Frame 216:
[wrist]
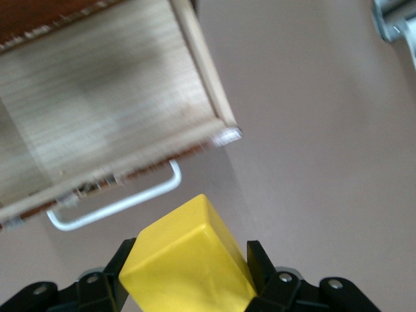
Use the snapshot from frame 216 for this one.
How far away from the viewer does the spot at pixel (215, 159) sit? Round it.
About 44 centimeters
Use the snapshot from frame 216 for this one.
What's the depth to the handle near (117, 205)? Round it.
About 30 centimeters
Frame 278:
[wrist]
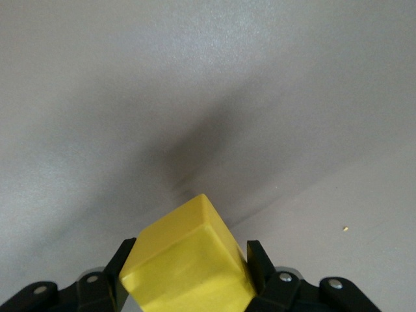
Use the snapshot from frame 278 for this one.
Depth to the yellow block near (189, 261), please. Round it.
About 12 centimeters
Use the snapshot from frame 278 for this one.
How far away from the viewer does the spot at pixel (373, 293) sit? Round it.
About 22 centimeters
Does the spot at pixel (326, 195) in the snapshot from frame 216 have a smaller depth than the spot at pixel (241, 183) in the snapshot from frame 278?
No
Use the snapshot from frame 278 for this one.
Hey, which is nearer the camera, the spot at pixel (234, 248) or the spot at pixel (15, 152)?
The spot at pixel (234, 248)
